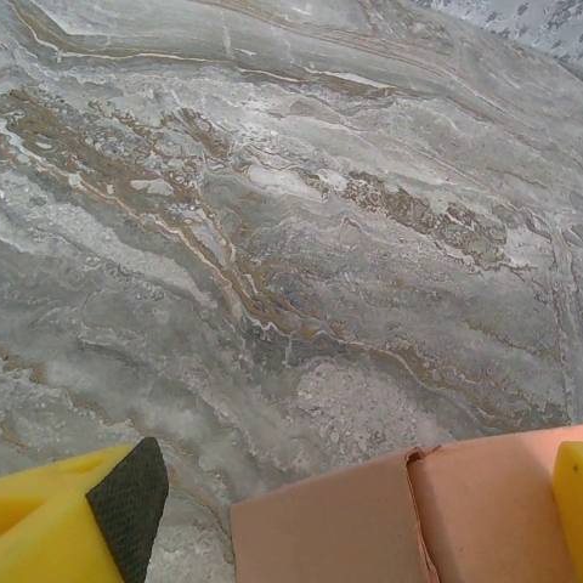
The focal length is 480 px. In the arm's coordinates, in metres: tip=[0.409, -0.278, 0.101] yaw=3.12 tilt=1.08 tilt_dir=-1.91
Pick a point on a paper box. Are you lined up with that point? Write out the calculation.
Paper box: pixel (435, 516)
Where the gripper would land if lowered vertically: (235, 510)
Gap right in the picture ≈ 0.010 m
Gap up in the picture ≈ -0.009 m
Picture right, in the arm's axes = (cos(yaw), sin(yaw)) = (cos(3.12), sin(3.12)) = (-1.000, 0.022)
Picture up, in the arm's axes = (-sin(yaw), cos(yaw)) = (-0.022, -1.000)
Move = gap right × picture right + gap up × picture up = 0.010 × (-1.000, 0.022) + (-0.009) × (-0.022, -1.000) = (-0.010, 0.009) m
New position = tip + move = (0.409, -0.278) + (-0.010, 0.009) = (0.399, -0.269) m
Distance to move = √((-0.010)² + 0.009²) = 0.013 m
Lined up (within 0.02 m)? 0.013 < 0.02, so yes
